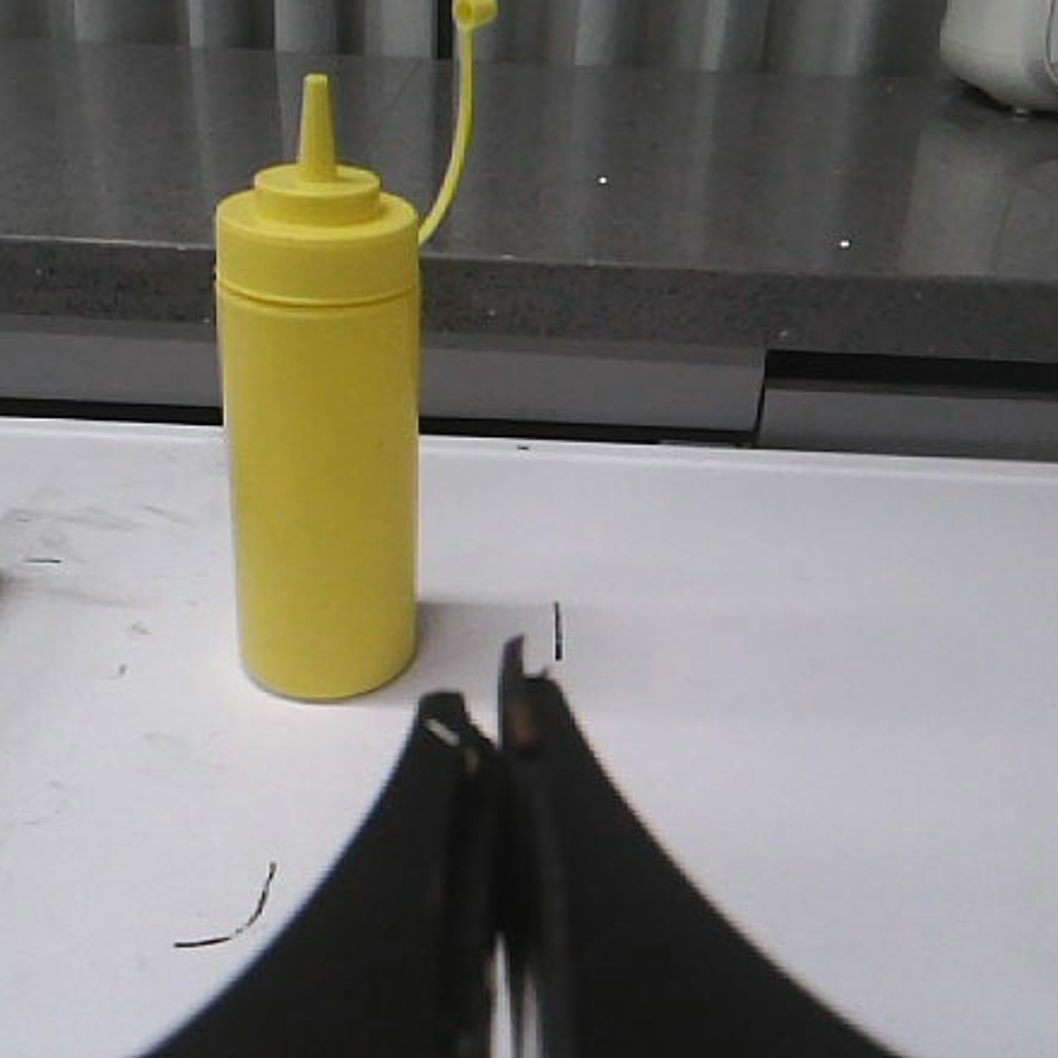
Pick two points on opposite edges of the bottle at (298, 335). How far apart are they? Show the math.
Real span ≈ 6.1 cm
Edges: (220, 325), (420, 351)
Span in pixels = √((420 - 220)² + (351 - 325)²) = 202 px
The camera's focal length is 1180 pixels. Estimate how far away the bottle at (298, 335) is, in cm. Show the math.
Distance = focal length · real span / span in pixels = 1180 · 6.1 / 202 = 35.6 cm
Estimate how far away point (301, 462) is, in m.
0.361
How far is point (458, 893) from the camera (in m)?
0.078
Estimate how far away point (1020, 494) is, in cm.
56.3
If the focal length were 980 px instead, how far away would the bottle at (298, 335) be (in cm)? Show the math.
Distance = focal length · real span / span in pixels = 980 · 6.1 / 202 = 29.6 cm
